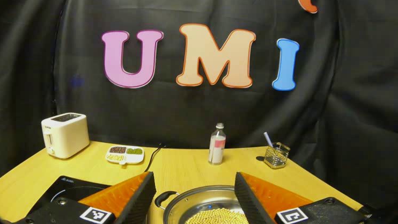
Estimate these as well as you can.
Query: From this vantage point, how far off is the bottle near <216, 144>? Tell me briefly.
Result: The estimated depth of the bottle near <216, 144> from the camera is 66.6 centimetres.
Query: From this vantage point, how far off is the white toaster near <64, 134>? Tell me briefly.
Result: The estimated depth of the white toaster near <64, 134> from the camera is 48.4 centimetres.
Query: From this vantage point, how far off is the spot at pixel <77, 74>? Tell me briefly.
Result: The estimated depth of the spot at pixel <77, 74> from the camera is 70.8 centimetres.
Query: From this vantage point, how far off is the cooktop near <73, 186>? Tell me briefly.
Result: The estimated depth of the cooktop near <73, 186> from the camera is 31.9 centimetres.
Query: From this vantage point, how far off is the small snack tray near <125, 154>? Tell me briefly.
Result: The estimated depth of the small snack tray near <125, 154> from the camera is 64.2 centimetres.
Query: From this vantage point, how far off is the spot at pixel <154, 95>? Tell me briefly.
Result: The estimated depth of the spot at pixel <154, 95> from the camera is 76.4 centimetres.
